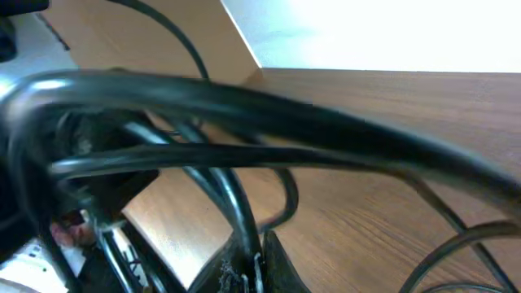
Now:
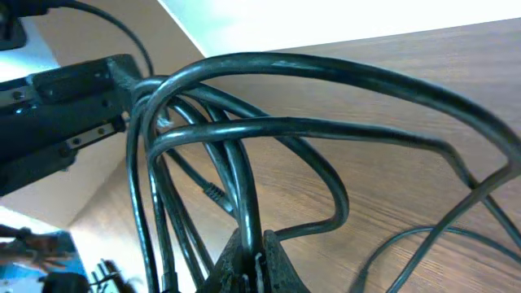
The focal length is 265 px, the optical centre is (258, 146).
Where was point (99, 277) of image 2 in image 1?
[129, 259]
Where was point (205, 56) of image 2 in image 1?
[258, 65]
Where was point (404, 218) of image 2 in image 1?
[451, 269]
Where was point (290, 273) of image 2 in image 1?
on the gripper
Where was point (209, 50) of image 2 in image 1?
[264, 60]
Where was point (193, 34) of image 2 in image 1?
[251, 43]
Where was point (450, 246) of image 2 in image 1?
out of view
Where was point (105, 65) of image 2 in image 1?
moved
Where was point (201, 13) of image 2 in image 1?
[263, 24]
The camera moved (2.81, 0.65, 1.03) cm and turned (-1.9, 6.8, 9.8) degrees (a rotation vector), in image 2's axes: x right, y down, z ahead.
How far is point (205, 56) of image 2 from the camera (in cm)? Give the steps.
In image 1: (258, 65)
Lens distortion: small
With the camera's turn undone = (258, 65) rotated by (1.9, -6.8, -9.8) degrees = (211, 58)
Parallax in x = 211 - 205 = 6 px, too small to triangulate
Depth ≈ 112.6 cm
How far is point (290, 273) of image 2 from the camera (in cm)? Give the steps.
In image 1: it moves with the camera, so can't triangulate
Depth ≈ 6.3 cm
